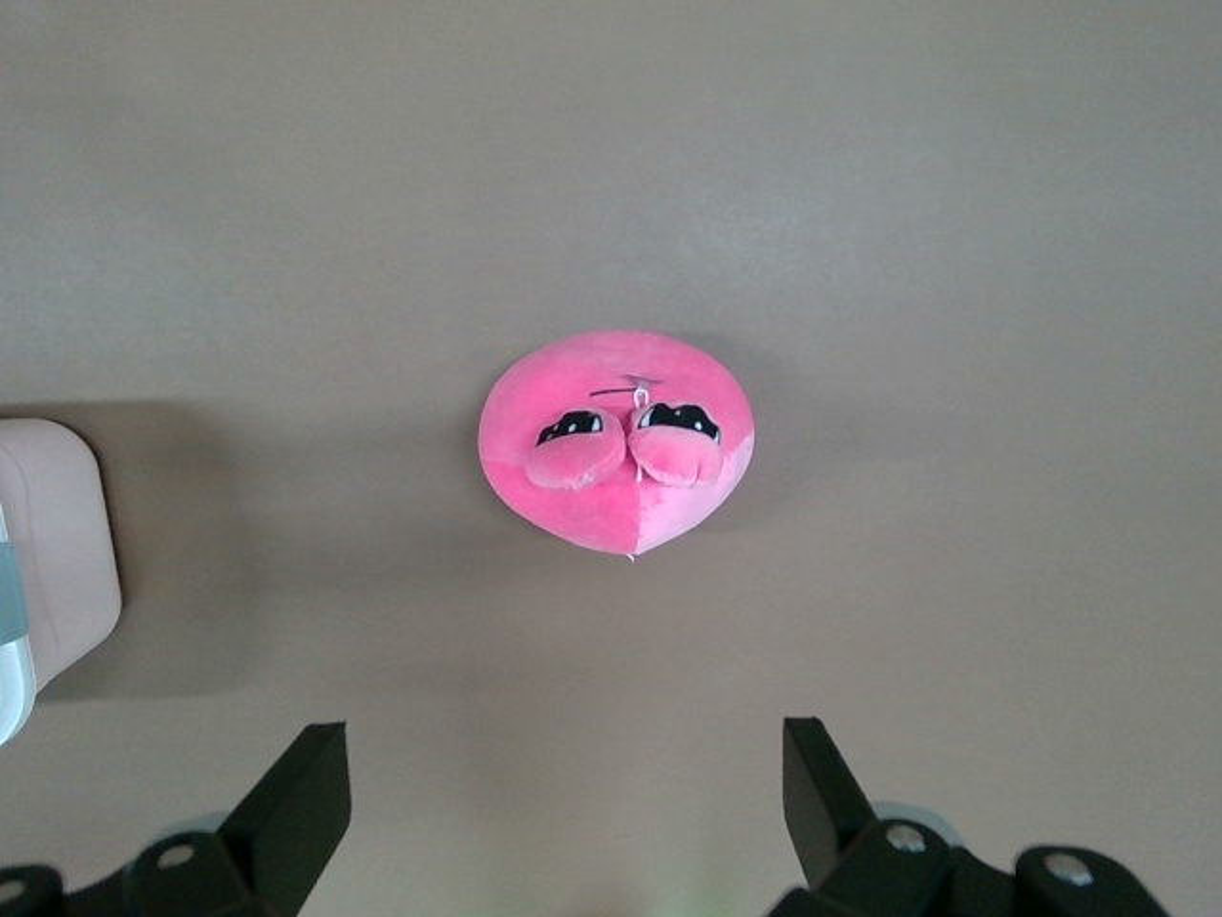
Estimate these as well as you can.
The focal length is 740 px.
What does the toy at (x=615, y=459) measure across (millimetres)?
174 millimetres
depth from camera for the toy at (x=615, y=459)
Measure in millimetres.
406 millimetres
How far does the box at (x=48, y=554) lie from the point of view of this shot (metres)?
0.519 metres
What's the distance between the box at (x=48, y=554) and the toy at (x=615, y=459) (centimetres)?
42.3 centimetres
